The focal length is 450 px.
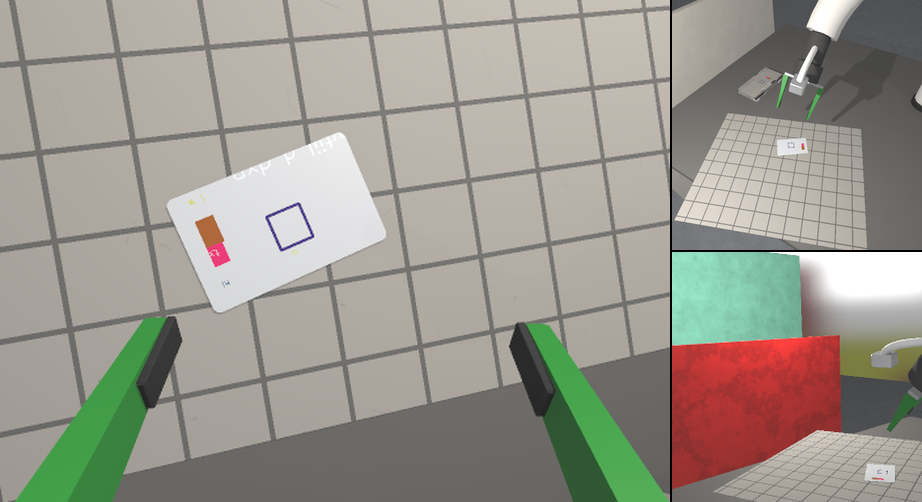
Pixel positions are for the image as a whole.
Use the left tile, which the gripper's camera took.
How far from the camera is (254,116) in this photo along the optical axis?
20.1 cm

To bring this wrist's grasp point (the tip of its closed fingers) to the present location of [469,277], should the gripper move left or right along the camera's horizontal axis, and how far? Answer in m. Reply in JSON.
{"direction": "right", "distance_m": 0.063}

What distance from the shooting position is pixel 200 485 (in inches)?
7.76

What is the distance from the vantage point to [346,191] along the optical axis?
0.207 m

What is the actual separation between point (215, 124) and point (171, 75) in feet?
0.092

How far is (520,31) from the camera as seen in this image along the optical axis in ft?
0.733

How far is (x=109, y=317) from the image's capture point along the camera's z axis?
191 mm

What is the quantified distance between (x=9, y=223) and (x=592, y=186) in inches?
10.65

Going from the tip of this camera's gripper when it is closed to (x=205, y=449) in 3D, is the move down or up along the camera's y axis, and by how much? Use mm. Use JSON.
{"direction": "down", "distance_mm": 70}

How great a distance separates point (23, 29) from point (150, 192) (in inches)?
3.28

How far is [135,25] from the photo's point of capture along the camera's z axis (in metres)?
0.193

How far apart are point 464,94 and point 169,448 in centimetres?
21.2

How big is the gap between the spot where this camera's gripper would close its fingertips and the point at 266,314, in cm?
10.5

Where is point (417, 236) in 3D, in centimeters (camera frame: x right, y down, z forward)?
(4.0, -0.7, 21.4)

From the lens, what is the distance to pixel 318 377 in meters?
0.205

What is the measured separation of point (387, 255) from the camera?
8.31 inches

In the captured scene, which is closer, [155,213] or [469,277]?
[155,213]

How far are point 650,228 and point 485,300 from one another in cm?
10.1

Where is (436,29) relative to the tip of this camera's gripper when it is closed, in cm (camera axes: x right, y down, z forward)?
(4.7, -12.5, 11.3)

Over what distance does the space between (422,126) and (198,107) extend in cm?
10.4

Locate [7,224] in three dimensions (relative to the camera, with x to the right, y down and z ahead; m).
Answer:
(-0.135, -0.011, 0.184)

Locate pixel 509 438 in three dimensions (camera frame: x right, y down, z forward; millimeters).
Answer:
(87, 93, 222)

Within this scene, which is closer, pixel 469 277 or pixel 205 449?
pixel 205 449

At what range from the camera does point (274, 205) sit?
0.202 metres

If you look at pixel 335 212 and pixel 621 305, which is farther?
pixel 621 305
